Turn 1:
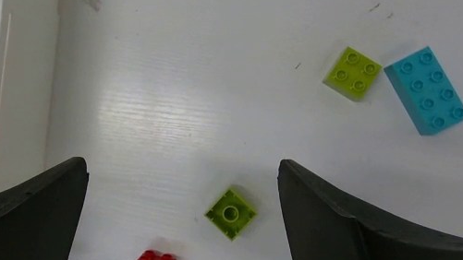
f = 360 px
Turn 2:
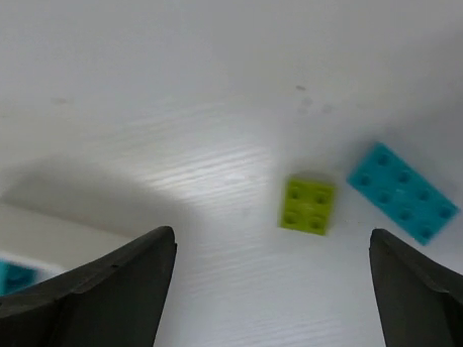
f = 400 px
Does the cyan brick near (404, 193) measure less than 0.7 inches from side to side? no
